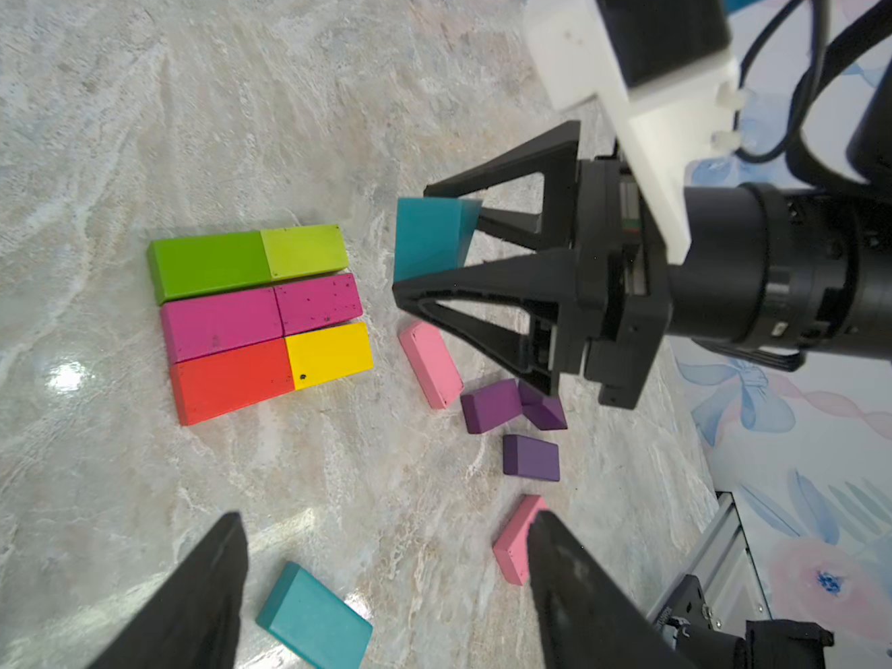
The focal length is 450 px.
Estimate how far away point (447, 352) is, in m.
0.345
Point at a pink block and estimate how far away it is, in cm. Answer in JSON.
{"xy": [420, 339], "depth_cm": 33.3}
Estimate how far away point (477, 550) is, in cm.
33.5
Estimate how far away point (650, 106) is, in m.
0.125
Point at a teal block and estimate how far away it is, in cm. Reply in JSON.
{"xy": [433, 221], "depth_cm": 20.0}
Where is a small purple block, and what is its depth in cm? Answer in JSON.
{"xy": [528, 454], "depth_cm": 37.6}
